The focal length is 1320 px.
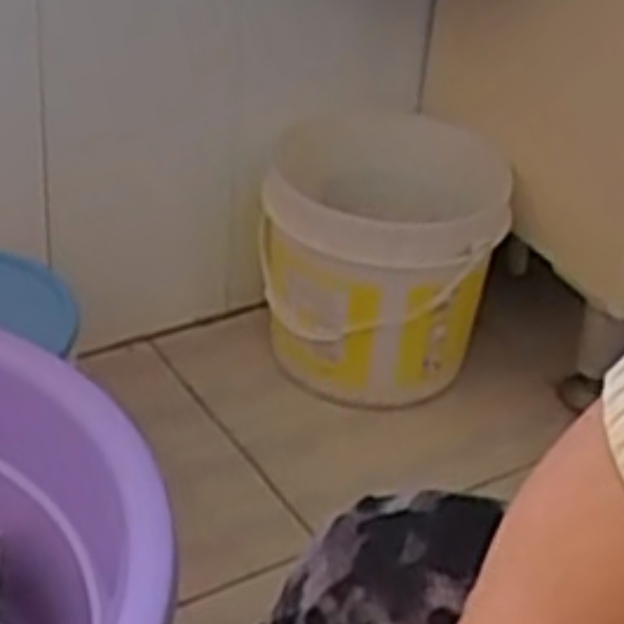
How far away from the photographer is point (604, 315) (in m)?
1.107

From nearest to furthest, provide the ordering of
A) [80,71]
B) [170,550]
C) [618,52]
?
[170,550]
[618,52]
[80,71]

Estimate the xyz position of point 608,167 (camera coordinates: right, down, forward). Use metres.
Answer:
(0.225, -0.110, 1.007)

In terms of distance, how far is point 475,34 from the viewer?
3.632 feet

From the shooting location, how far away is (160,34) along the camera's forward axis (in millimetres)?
1088

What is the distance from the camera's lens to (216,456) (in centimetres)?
111.2

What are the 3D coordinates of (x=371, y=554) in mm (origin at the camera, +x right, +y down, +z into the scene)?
(16, 67, 368)

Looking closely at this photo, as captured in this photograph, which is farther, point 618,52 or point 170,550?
point 618,52

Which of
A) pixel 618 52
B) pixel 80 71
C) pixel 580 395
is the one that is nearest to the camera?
pixel 618 52

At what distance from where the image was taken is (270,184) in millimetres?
1134

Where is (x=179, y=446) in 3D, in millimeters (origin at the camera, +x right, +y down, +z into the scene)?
(-112, 113, 1114)

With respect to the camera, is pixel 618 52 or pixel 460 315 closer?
pixel 618 52

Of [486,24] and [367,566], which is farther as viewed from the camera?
[486,24]

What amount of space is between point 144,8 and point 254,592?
0.469m

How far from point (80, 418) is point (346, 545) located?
25.4 centimetres

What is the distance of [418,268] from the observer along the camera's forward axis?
1.065 metres

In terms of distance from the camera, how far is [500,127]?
112.9cm

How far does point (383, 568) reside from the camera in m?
0.363

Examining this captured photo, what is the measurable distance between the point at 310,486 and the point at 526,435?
196mm

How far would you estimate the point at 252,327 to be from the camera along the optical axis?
1245 millimetres

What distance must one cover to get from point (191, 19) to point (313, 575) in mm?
784

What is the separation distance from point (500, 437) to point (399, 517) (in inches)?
30.20

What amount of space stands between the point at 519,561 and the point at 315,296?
80.2 centimetres
